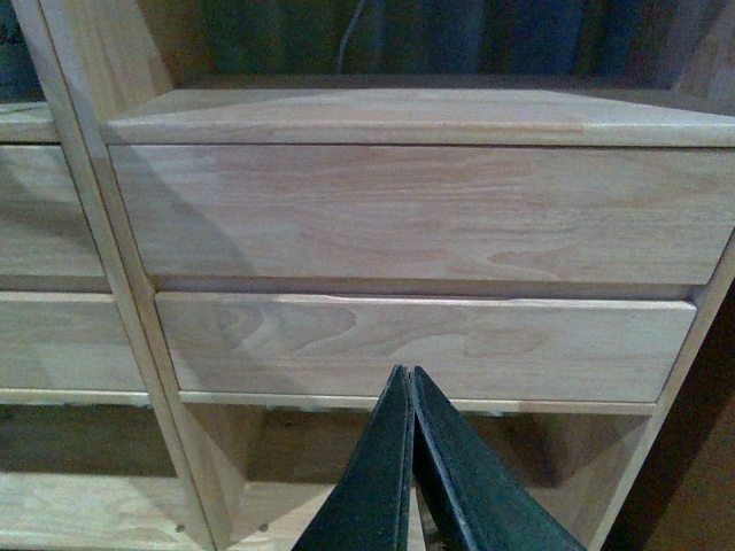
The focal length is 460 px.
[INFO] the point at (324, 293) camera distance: 47.3 centimeters
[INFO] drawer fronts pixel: (414, 344)
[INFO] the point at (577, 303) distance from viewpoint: 46.0 centimeters
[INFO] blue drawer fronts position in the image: Blue drawer fronts not found
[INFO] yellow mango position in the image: Not found
